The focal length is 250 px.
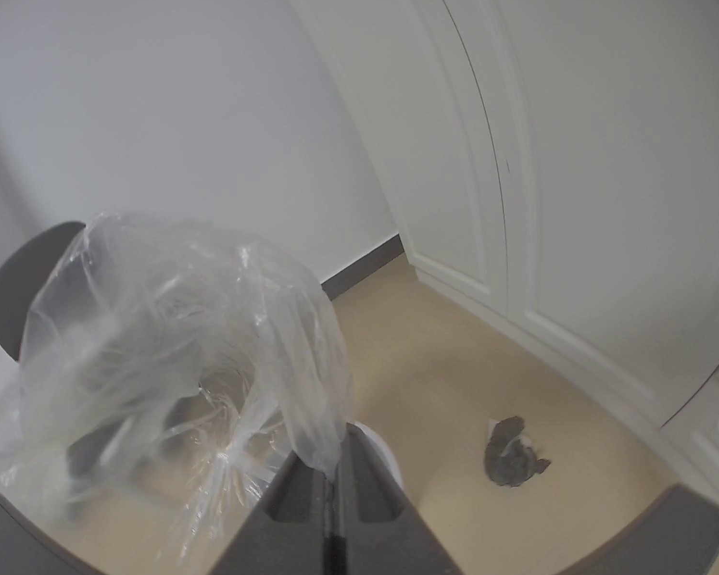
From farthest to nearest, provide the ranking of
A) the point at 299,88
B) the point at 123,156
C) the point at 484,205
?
the point at 299,88 > the point at 123,156 > the point at 484,205

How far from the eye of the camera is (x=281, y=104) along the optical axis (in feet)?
2.151

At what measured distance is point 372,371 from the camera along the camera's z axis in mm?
679

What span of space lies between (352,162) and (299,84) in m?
0.322

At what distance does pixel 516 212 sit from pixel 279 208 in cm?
68.5

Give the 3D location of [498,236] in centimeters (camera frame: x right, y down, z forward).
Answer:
(26.3, -9.6, 43.6)

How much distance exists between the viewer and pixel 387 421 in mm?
547

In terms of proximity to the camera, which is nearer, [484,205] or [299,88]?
[484,205]

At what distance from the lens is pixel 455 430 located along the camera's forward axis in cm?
47.3

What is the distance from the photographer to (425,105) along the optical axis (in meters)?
0.376

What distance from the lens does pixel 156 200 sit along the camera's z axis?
587 millimetres

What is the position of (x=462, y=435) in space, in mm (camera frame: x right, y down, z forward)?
(225, 308, 458)

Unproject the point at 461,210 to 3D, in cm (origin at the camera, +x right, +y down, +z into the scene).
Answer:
(21.2, -15.7, 48.5)

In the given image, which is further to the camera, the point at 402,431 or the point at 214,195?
the point at 214,195

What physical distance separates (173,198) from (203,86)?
14.18 inches

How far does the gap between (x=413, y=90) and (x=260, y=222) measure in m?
0.604

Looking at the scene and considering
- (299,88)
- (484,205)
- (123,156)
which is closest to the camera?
(484,205)

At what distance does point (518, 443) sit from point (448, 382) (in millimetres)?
277

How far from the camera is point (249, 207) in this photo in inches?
29.05

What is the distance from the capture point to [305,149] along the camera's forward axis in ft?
2.452

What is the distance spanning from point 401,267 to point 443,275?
12.91 inches

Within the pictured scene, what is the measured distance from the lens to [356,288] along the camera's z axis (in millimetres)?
1024

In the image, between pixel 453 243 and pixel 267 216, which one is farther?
pixel 267 216
